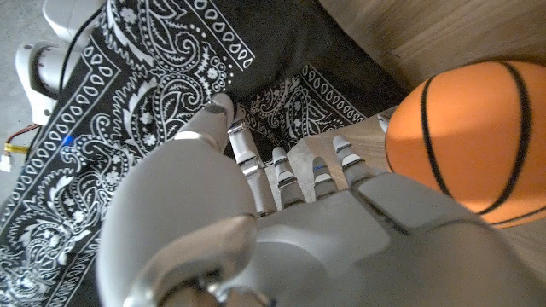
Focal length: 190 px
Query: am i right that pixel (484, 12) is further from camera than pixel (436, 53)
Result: no
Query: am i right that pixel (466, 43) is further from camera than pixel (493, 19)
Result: yes
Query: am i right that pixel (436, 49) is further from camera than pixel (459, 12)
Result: yes
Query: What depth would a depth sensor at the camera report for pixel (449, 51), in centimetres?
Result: Close to 19.1 cm.
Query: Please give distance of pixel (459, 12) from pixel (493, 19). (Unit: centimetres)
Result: They're about 2.7 cm apart.
